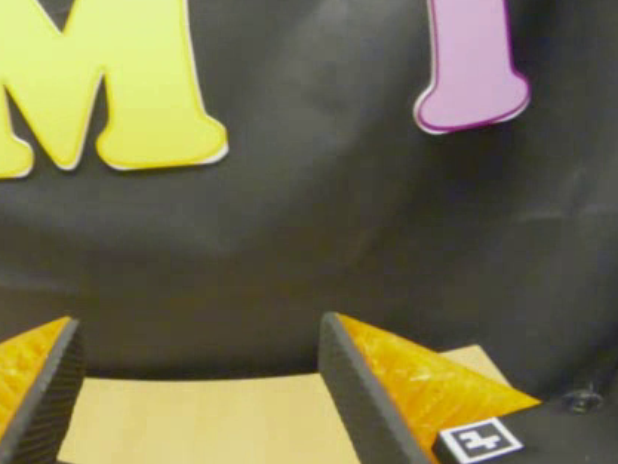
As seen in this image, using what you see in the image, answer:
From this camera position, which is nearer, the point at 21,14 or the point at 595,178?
the point at 21,14

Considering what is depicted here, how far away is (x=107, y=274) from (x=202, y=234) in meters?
0.202

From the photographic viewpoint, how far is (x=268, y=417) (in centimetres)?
78.4

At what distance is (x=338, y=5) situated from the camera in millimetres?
687

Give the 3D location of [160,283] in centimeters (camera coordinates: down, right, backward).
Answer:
(11.3, -26.0, -82.9)

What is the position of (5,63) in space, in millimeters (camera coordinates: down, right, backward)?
(-322, -529, -659)

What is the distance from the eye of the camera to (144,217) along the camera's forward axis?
0.777m

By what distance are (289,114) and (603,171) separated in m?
0.685

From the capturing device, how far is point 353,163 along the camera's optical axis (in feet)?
2.543

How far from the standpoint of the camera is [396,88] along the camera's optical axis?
73.8 centimetres

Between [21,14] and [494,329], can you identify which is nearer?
[21,14]

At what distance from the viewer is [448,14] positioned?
693mm

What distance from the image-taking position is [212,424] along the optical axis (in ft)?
2.488

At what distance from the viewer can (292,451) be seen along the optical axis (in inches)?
27.45

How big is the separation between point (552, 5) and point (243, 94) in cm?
61.6

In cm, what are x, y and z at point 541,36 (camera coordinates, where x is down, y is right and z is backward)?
(-36.5, 45.3, -73.8)

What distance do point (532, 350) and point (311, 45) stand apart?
2.967 feet

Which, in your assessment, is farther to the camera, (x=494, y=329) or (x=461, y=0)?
(x=494, y=329)

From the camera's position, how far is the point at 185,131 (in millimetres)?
741

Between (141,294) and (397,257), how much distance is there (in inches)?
18.50

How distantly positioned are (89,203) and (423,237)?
596 millimetres
